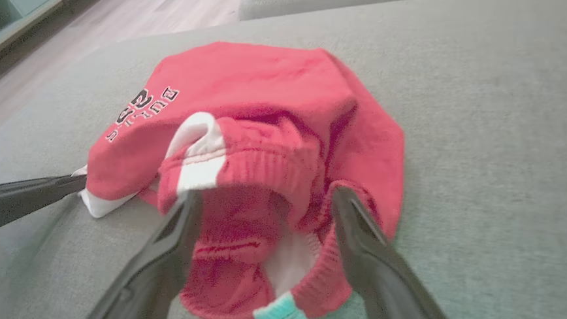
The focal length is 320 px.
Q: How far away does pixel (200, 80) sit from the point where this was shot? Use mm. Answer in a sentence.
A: The camera sees pixel (200, 80) at a depth of 214 mm.
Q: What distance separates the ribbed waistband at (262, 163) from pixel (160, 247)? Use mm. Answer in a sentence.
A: Pixel (160, 247) lies at a distance from the ribbed waistband at (262, 163) of about 56 mm.
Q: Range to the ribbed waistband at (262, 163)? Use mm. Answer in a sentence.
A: The camera is separated from the ribbed waistband at (262, 163) by 126 mm.
